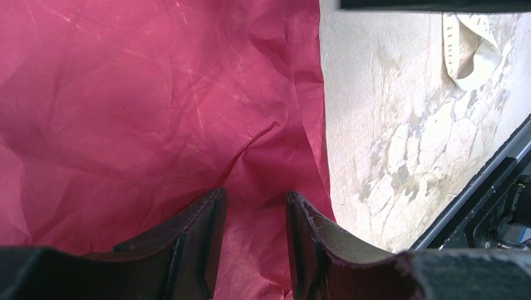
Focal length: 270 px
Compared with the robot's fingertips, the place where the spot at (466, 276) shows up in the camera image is lower.
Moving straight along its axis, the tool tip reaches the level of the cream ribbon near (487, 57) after 7 in.
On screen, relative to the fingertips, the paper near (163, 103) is higher.
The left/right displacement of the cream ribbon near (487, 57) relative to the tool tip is 9 in right.
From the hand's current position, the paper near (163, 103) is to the left.
